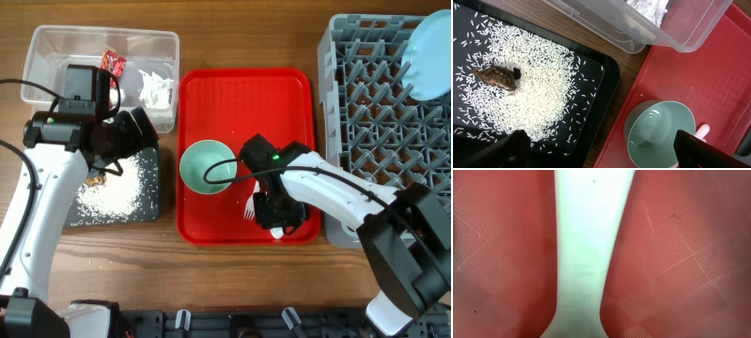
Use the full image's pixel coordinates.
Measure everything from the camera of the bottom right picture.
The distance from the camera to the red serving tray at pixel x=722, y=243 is 7.1 cm.
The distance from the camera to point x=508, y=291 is 7.4 cm.
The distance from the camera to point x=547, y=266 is 7.1 cm.
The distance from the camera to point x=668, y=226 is 6.7 cm.
